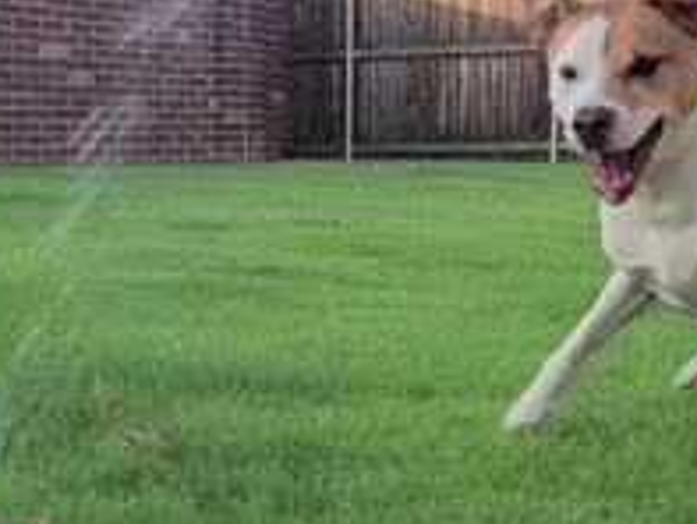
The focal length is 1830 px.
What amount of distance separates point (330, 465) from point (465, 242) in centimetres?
515

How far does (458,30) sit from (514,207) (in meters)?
8.30

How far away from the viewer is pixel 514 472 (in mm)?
3455

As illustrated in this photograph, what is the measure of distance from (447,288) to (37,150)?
11144 millimetres

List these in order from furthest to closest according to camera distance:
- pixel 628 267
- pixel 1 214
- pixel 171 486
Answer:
pixel 1 214 → pixel 628 267 → pixel 171 486

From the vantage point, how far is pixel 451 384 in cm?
447

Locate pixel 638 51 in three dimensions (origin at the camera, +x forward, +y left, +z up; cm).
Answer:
(352, -56, 41)

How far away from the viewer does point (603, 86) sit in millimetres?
3491

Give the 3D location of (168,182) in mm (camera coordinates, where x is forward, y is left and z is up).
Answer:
(14192, 1389, 616)

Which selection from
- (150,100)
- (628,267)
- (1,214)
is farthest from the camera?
(150,100)

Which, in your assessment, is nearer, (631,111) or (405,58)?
(631,111)

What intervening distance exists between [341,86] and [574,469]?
16.9 m

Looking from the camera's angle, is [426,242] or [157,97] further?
[157,97]

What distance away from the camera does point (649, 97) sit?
3.52 meters

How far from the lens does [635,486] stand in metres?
3.36

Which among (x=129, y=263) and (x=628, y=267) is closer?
(x=628, y=267)

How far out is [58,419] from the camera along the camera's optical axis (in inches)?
151

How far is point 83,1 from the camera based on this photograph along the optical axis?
1771cm

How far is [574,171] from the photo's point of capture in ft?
51.2

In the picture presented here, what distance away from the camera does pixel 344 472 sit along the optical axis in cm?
337

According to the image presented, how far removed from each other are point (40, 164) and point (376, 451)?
13400 millimetres

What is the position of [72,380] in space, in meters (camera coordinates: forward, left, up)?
(4.33, 0.65, -0.28)

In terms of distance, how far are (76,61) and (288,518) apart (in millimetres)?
15135
